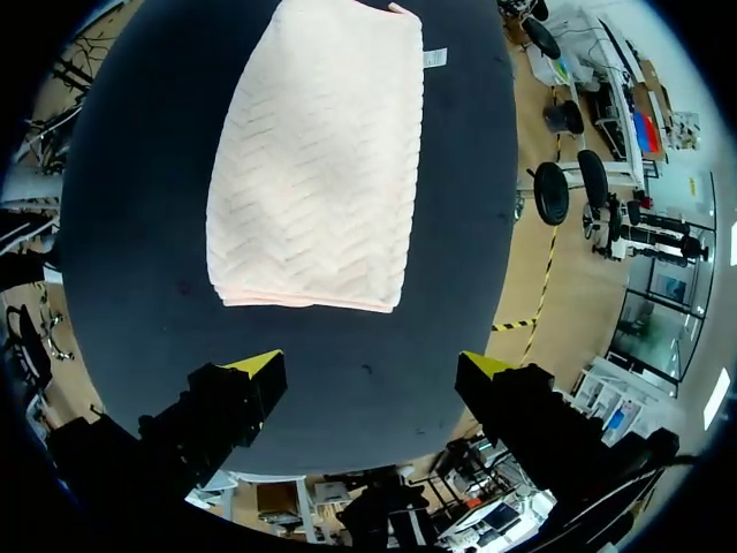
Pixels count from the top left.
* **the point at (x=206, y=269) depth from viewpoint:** 20.5 cm
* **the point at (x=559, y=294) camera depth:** 152.3 cm
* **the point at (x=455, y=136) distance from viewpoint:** 25.0 cm
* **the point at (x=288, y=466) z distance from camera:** 28.9 cm
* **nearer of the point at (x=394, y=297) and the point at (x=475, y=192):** the point at (x=394, y=297)
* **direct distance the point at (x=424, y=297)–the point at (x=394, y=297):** 6.5 cm
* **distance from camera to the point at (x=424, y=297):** 28.5 cm
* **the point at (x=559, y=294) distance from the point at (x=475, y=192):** 185.8 cm
